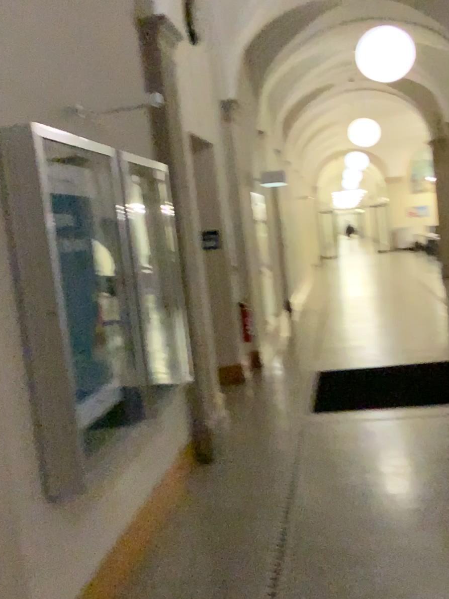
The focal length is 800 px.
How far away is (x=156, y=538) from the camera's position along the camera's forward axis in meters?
4.53

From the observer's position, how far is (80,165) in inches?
151

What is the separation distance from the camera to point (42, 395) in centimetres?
312

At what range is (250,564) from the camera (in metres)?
4.03

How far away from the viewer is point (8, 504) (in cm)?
270

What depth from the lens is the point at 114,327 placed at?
415 cm

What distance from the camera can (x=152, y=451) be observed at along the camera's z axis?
16.0ft

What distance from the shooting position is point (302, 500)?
485 centimetres

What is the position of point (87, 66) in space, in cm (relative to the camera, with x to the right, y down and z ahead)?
(-76, -129, 442)

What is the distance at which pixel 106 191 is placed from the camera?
414 cm

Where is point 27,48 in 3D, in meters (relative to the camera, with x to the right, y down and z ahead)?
(-0.88, -1.13, 3.55)
